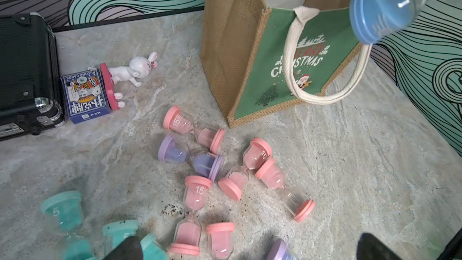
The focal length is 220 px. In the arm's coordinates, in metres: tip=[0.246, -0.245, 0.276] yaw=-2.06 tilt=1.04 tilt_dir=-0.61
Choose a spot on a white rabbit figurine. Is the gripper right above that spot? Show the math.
White rabbit figurine: at (141, 65)
Going straight down, the gripper lands at: (211, 256)
Gap right in the image ~ -0.160 m
Gap up in the image ~ 0.291 m
Image right, in the arm's axes = (cos(yaw), sin(yaw)) = (cos(-2.06), sin(-2.06)) = (-0.470, -0.883)
Image up, in the arm's axes = (-sin(yaw), cos(yaw)) = (0.883, -0.470)
Move = gap right * image right + gap up * image up = -0.160 * (-0.470, -0.883) + 0.291 * (0.883, -0.470) = (0.332, 0.005) m
Target = tip + move = (0.246, -0.245) + (0.332, 0.005) = (0.578, -0.240) m
Distance to move = sqrt(0.332**2 + 0.005**2) = 0.332 m
Lined up (within 0.02 m)? 0.332 >= 0.02, so no
